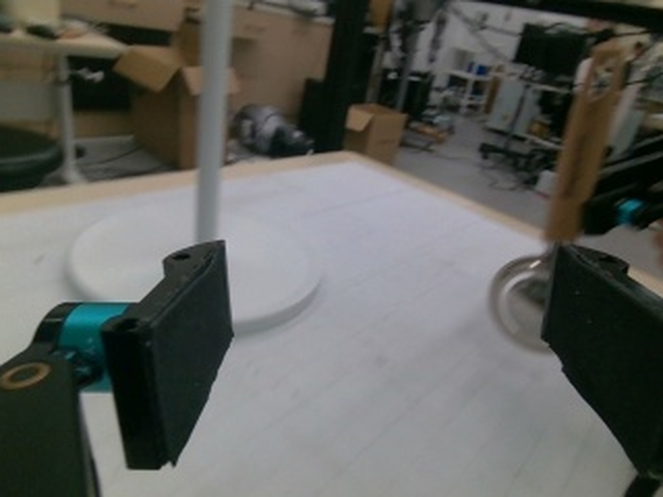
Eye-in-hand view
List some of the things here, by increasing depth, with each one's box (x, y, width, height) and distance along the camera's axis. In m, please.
cardboard box: [114, 46, 124, 124], 2.122 m
cardboard box: [344, 104, 62, 62], 2.792 m

